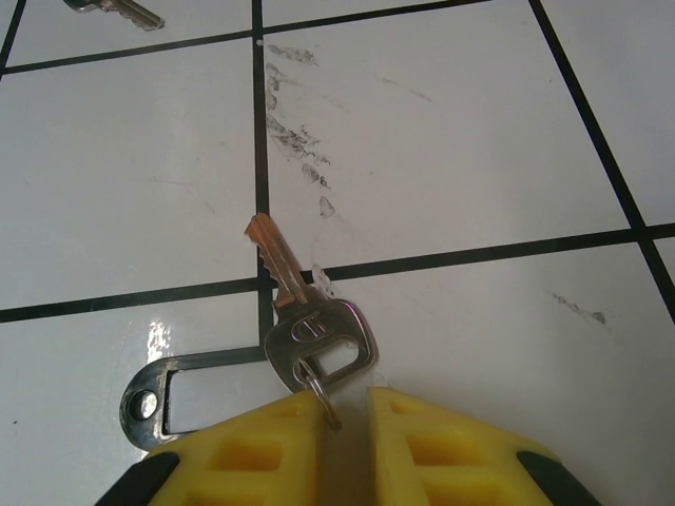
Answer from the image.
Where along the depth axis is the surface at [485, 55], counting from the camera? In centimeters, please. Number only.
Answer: 13.9
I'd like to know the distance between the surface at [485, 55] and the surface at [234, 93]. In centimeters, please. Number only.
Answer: 8.6
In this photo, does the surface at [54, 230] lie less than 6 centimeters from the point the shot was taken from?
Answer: nope
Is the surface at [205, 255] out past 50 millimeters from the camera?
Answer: yep
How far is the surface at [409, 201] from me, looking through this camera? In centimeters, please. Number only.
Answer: 11.9
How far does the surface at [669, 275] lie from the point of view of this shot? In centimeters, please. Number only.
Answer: 10.3
